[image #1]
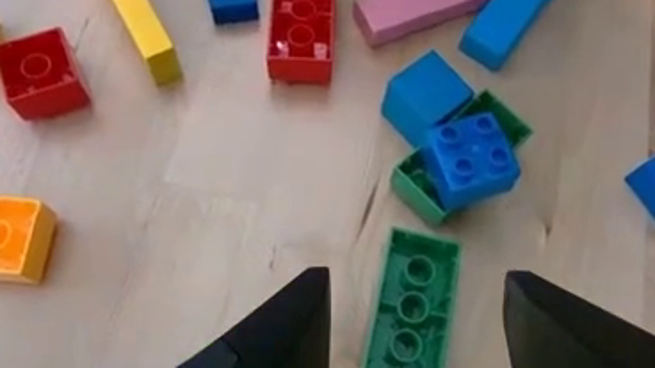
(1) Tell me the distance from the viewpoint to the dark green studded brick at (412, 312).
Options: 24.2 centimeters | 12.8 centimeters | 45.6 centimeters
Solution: 24.2 centimeters
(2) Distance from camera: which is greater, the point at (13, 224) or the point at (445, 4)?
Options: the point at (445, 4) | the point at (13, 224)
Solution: the point at (445, 4)
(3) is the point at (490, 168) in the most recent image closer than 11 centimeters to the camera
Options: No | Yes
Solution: No
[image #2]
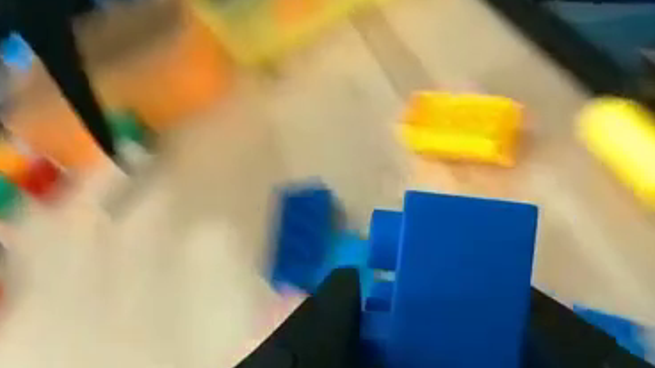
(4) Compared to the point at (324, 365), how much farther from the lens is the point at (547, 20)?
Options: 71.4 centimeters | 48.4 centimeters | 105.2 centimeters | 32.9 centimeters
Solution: 32.9 centimeters
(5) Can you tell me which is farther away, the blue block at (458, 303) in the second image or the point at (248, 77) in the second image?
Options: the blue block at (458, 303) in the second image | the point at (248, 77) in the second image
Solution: the point at (248, 77) in the second image
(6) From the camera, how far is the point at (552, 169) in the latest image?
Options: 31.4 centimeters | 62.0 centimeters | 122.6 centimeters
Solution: 31.4 centimeters
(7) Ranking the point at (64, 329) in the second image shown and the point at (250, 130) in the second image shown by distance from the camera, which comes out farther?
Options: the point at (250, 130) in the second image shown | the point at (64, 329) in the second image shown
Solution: the point at (250, 130) in the second image shown
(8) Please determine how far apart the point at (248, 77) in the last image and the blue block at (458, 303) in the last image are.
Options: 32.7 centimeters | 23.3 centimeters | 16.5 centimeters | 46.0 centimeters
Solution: 46.0 centimeters
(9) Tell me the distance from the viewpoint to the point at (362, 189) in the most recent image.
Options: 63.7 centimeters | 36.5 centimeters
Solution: 36.5 centimeters
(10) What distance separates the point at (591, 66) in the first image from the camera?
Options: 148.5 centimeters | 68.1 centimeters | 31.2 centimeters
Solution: 31.2 centimeters
